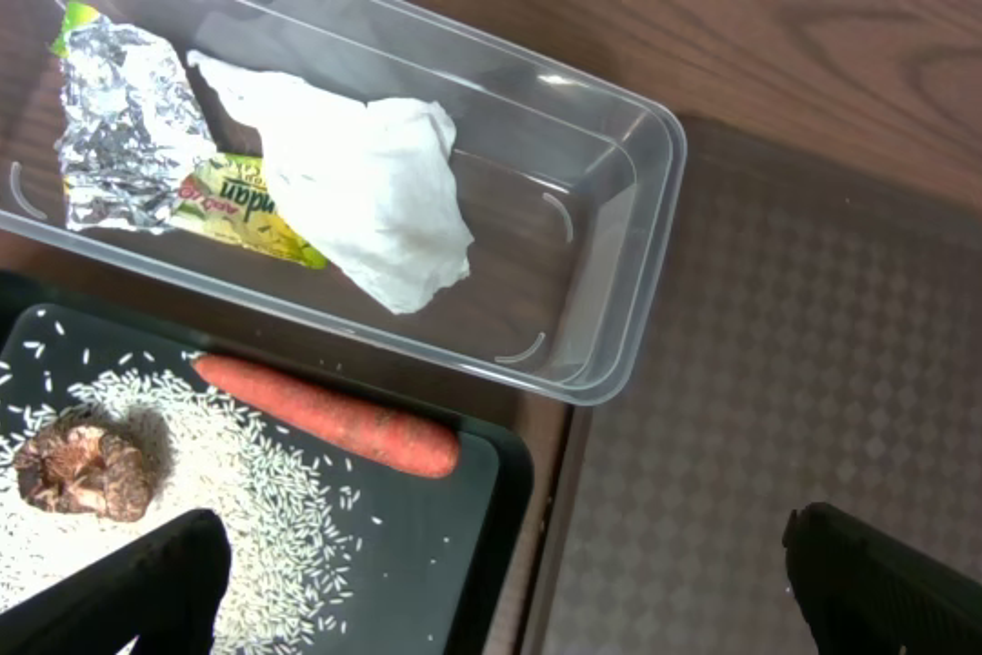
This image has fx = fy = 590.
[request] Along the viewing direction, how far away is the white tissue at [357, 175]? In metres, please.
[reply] 0.291 metres
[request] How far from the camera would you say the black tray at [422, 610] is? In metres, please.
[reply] 0.302 metres
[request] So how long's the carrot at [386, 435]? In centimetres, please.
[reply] 13.2 centimetres
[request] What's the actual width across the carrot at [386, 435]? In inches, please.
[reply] 0.9 inches
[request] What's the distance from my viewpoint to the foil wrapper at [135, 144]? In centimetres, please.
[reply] 28.2 centimetres
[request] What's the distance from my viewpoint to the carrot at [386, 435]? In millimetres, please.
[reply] 284 millimetres
